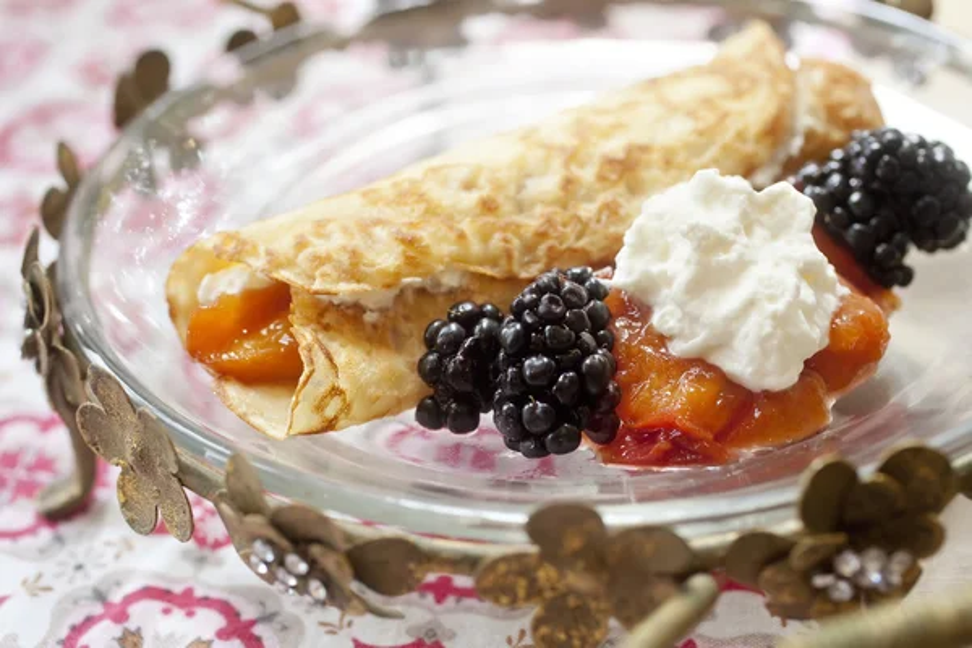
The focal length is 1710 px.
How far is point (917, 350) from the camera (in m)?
0.304
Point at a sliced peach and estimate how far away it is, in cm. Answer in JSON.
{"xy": [718, 404], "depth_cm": 28.3}
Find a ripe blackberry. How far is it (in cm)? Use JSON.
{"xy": [556, 366], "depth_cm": 28.1}
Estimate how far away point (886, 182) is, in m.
0.321
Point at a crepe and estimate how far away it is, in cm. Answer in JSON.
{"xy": [507, 219], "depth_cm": 31.0}
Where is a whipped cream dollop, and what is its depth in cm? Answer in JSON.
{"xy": [733, 277], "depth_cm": 28.9}
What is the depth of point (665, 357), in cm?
29.0
